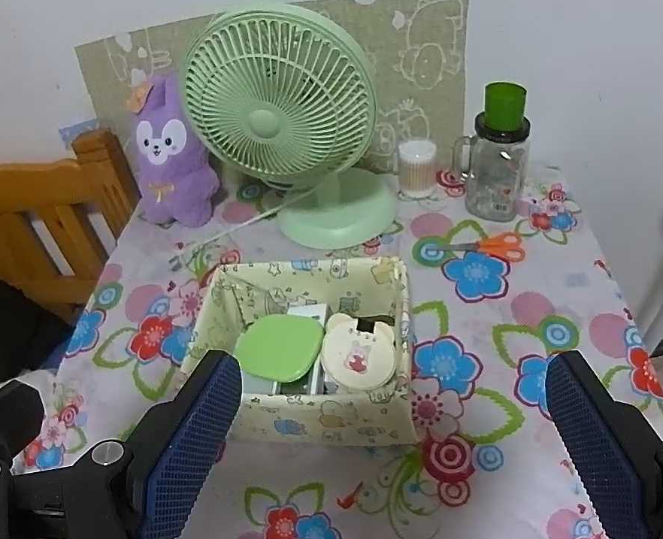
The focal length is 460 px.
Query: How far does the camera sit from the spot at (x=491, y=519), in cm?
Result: 34.2 cm
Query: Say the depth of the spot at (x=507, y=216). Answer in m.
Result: 0.596 m
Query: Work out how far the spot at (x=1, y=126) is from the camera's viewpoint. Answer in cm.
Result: 68.3 cm
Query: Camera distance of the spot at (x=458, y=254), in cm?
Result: 57.4 cm
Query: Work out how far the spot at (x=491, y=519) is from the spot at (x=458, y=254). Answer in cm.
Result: 33.5 cm
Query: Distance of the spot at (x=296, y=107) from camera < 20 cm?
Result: No
